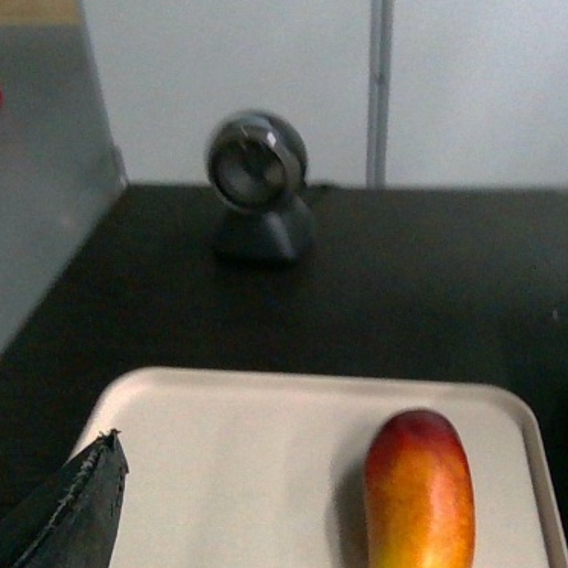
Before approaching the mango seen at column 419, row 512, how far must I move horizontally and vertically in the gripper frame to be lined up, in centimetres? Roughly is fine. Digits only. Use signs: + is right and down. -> 4, 18
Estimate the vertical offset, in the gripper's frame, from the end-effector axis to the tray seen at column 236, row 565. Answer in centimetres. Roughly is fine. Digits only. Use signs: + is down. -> 23
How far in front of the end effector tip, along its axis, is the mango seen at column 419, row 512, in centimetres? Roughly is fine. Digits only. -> 14
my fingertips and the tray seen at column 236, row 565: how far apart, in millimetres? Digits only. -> 280
